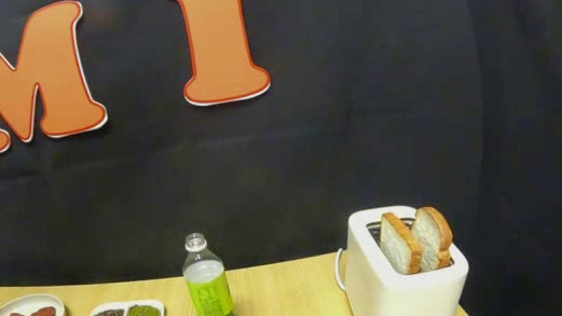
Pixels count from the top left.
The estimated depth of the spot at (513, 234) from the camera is 0.628 metres.
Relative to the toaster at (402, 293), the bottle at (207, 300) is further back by 0.087 metres.
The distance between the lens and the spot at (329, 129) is 0.661 metres.
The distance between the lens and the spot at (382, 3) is 0.603 metres.
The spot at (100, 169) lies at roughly 0.615 metres from the camera.
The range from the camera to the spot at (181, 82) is 0.593 metres.
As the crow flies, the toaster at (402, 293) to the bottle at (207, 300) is 0.268 metres.
